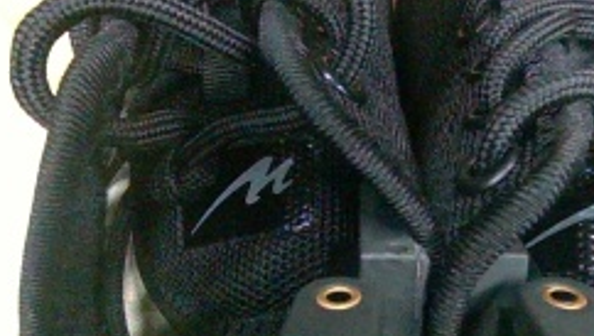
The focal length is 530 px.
Prompt: Guess how far the point at 200,234 is from the lens. (Unit: mm) Roughly is fine. Number only.
Response: 102

Prompt: Is distance camera to the point at 256,187 smaller than 160 millimeters? Yes or no?
Response: Yes

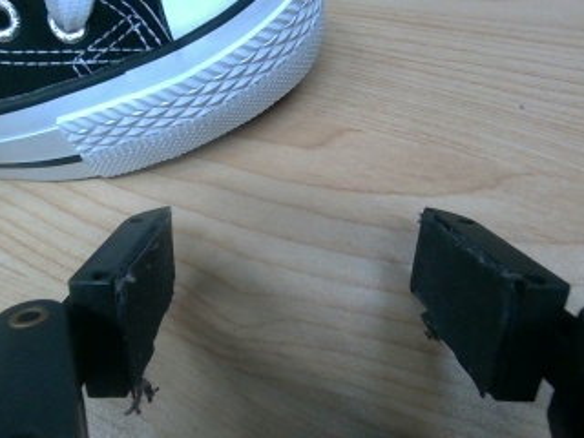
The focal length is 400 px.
Prompt: Guess how far the point at 154,418 is from the lens. (Unit: mm) Roughly is fine. Number only.
Response: 92

Prompt: Is distance camera to the point at 342,345 smaller than 40 millimeters? Yes or no?
Response: No

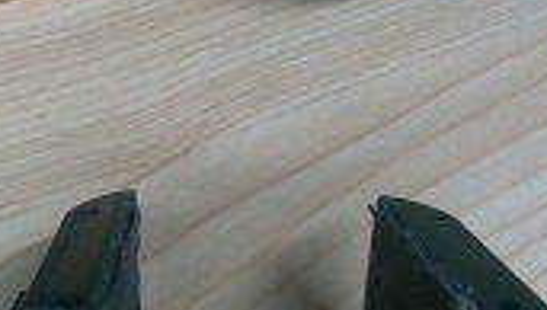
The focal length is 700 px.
Prompt: Guess how far the point at 20,94 is from the lens. (Unit: mm) Roughly is fine. Number only.
Response: 128

Prompt: Is distance camera to the point at 295,305 smaller than 300 millimeters? Yes or no?
Response: Yes

